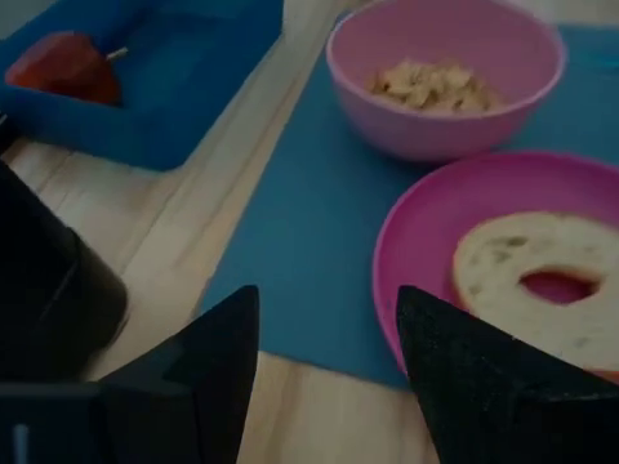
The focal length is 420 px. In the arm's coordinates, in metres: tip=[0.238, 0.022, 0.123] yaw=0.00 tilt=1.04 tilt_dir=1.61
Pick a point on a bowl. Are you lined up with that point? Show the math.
Bowl: pixel (481, 32)
Going straight down, the gripper lands at: (336, 439)
Error right in the image ≈ 0.126 m
Error up in the image ≈ 0.264 m
Image right, in the arm's axes = (cos(yaw), sin(yaw)) = (cos(0.00), sin(0.00)) = (1.000, 0.000)
Image up, in the arm's axes = (-sin(yaw), cos(yaw)) = (0.000, 1.000)
Move = error right × image right + error up × image up = 0.126 × (1.000, 0.000) + 0.264 × (0.000, 1.000) = (0.126, 0.264) m
New position = tip + move = (0.238, 0.022) + (0.126, 0.264) = (0.364, 0.286) m
Length of the move = √(0.126² + 0.264²) = 0.293 m
Lined up (within 0.02 m)? 0.293 ≥ 0.02, so no
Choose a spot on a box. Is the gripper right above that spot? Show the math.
Box: pixel (181, 83)
Going straight down, the gripper lands at: (336, 439)
Error right in the image ≈ -0.098 m
Error up in the image ≈ 0.221 m
Image right, in the arm's axes = (cos(yaw), sin(yaw)) = (cos(0.00), sin(0.00)) = (1.000, 0.000)
Image up, in the arm's axes = (-sin(yaw), cos(yaw)) = (0.000, 1.000)
Move = error right × image right + error up × image up = -0.098 × (1.000, 0.000) + 0.221 × (0.000, 1.000) = (-0.098, 0.221) m
New position = tip + move = (0.238, 0.022) + (-0.098, 0.221) = (0.140, 0.243) m
Length of the move = √((-0.098)² + 0.221²) = 0.242 m
Lined up (within 0.02 m)? 0.242 ≥ 0.02, so no
